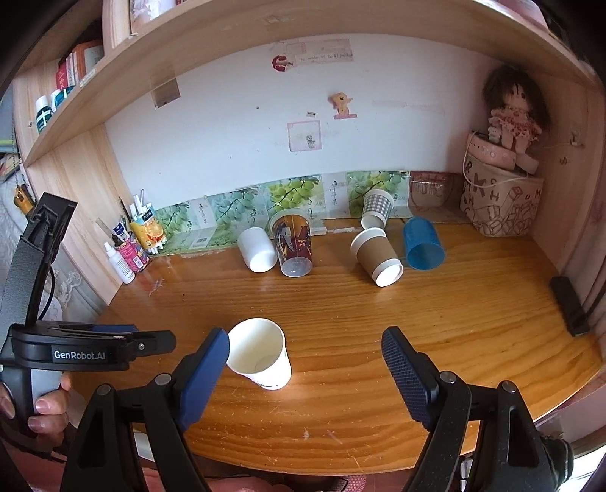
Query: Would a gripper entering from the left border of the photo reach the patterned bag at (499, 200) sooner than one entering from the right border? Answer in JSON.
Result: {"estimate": "no"}
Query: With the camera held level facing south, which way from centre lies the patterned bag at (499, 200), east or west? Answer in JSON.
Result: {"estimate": "west"}
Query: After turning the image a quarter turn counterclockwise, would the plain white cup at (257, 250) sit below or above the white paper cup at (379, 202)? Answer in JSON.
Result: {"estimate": "below"}
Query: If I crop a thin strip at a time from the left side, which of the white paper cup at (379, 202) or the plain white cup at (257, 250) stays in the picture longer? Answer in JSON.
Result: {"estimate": "the white paper cup"}
